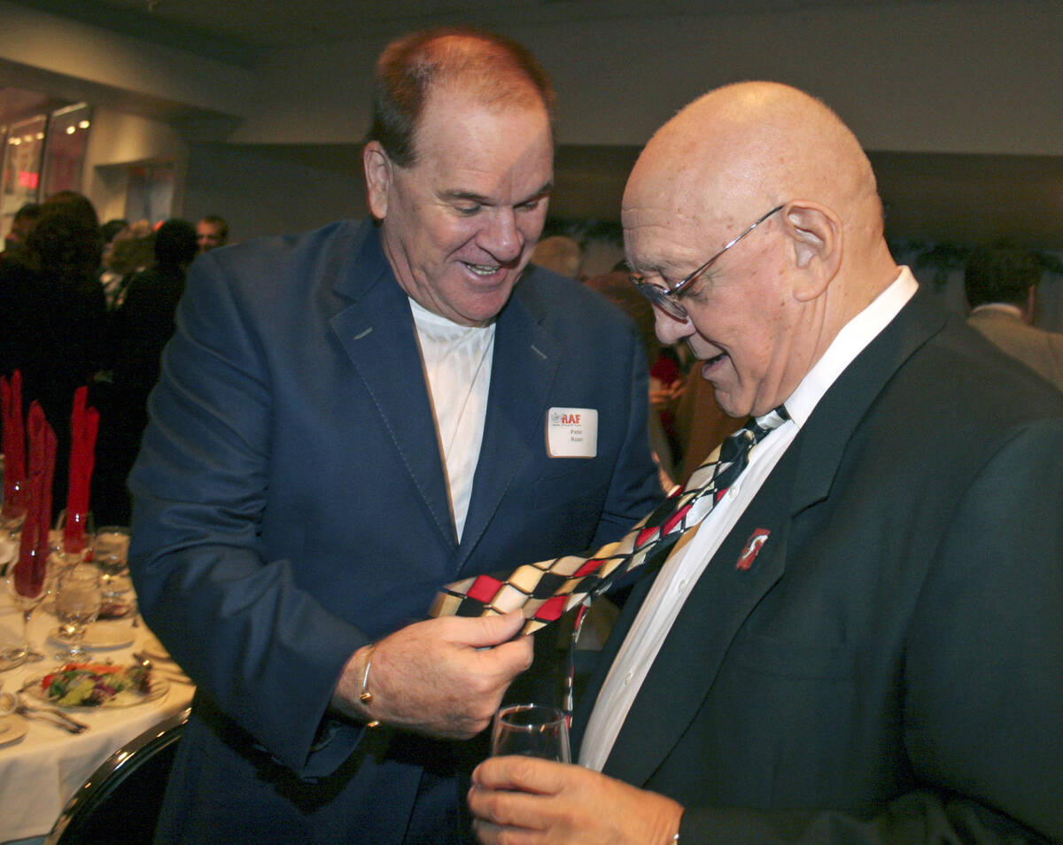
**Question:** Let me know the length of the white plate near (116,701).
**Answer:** 0.21 m.

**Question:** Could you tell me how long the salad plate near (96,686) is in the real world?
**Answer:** 0.22 m.

